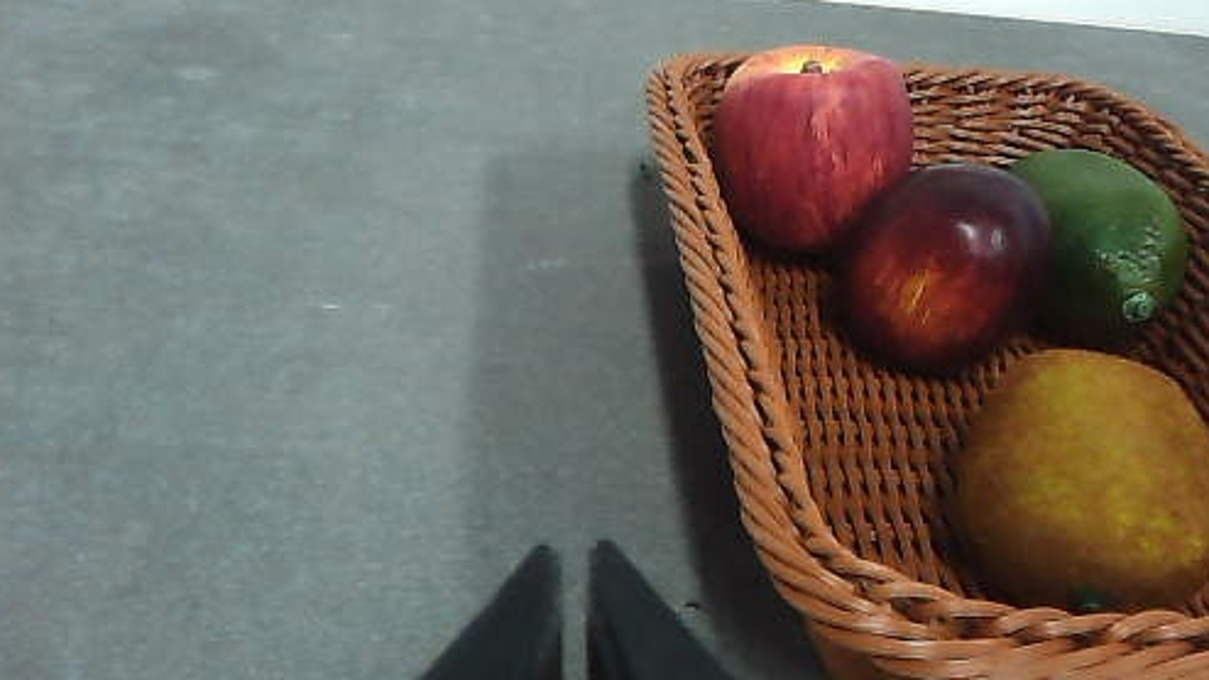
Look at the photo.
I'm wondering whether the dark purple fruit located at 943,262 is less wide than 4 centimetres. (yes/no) no
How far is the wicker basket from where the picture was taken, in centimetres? 21.6 centimetres
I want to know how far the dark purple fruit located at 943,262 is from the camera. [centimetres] 32.4 centimetres
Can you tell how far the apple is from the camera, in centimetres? 36.7 centimetres
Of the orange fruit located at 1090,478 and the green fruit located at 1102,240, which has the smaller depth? the orange fruit
